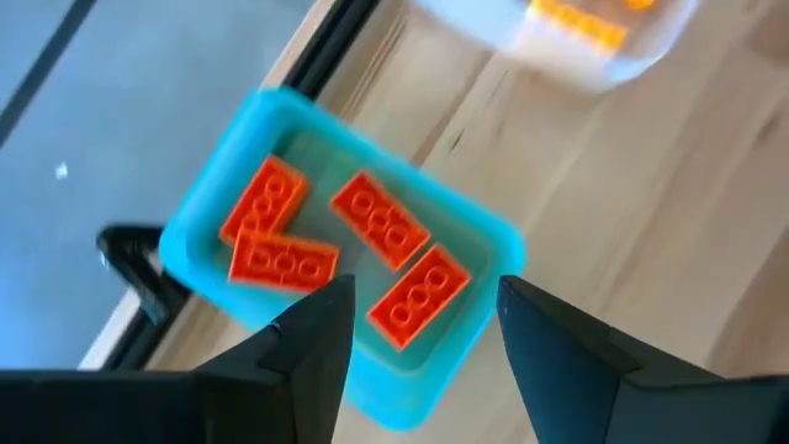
**Ranking the objects by how close they appear to the image's bottom edge, closest first, does the orange block at 275,193 rank above the red-orange block at 434,281?
1. yes 2. no**
2

**Which side edge of the image, right or left, would the orange block at 275,193 reach first if pushed sideways along the shortest route out?
1. right 2. left**
2

**If we keep only the pixel columns to the right of the orange block at 275,193's center, is the red-orange block at 434,281's center kept?
1. no 2. yes**
2

